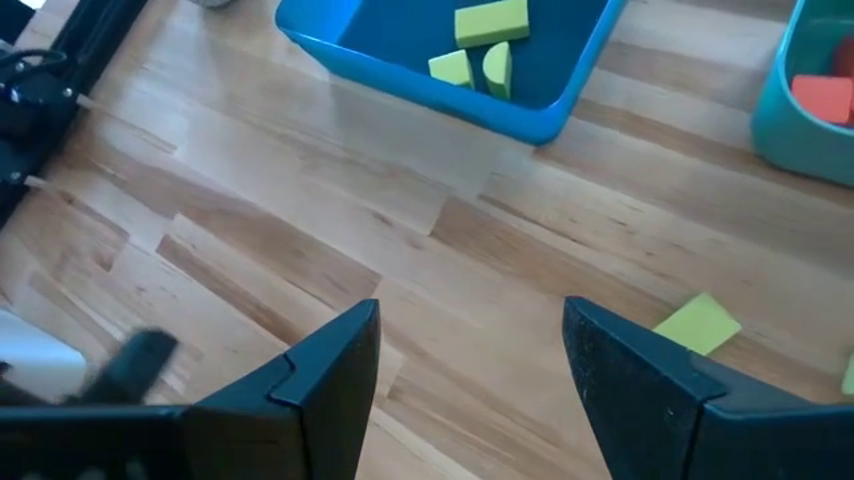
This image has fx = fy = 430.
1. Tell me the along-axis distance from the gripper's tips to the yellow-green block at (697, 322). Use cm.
13.5 cm
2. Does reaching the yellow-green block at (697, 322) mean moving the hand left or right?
right
